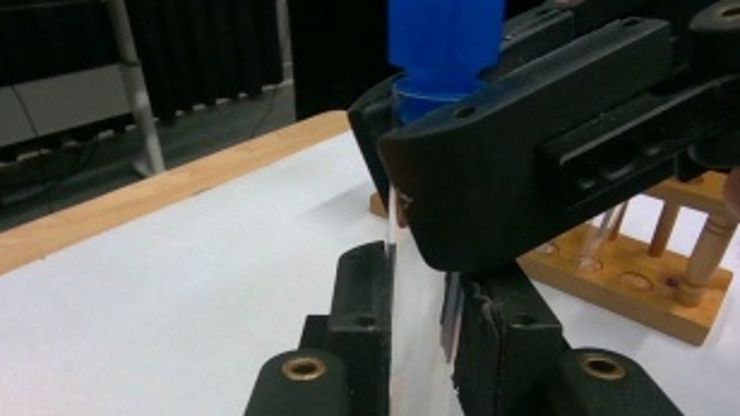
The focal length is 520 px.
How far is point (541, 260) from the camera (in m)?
0.33
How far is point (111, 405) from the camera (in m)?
0.26
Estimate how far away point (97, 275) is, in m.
0.34
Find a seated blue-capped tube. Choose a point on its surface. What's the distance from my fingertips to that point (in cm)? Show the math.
Where the fingertips would meet: pixel (417, 304), depth ≈ 11.4 cm
Seated blue-capped tube: pixel (445, 13), depth ≈ 5.6 cm
Ahead = object depth - fingertip depth = 5.6 - 11.4 = -5.8 cm
Right of the fingertips ≈ -0.2 cm
Down from the fingertips ≈ -3.5 cm
Distance = sqrt(ahead^2 + right^2 + down^2) = sqrt((-5.8)^2 + (-0.2)^2 + (-3.5)^2) = 6.8 cm
